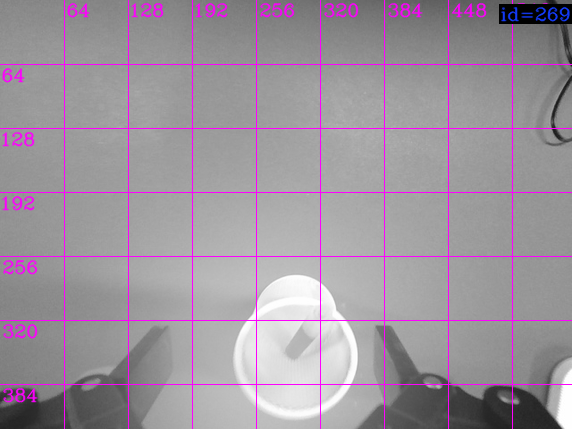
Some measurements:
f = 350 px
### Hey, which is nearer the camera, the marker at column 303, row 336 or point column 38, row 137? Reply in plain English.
The marker at column 303, row 336 sits closer.

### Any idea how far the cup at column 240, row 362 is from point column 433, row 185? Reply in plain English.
I get 24.8 cm.

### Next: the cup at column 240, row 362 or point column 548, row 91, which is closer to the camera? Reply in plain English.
Closer: the cup at column 240, row 362

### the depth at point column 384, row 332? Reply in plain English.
Roughly 13.8 cm.

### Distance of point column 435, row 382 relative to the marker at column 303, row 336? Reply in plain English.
Straight line: 17.1 cm.

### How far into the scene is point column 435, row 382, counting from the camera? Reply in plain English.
The depth is 10.2 cm.

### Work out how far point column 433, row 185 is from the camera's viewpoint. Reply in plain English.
Estimated at 34.9 cm.

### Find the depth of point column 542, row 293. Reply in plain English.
Roughly 35.5 cm.

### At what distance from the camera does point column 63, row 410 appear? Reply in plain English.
10.0 cm.

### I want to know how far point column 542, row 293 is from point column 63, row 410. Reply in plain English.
I'd say 41.6 cm.

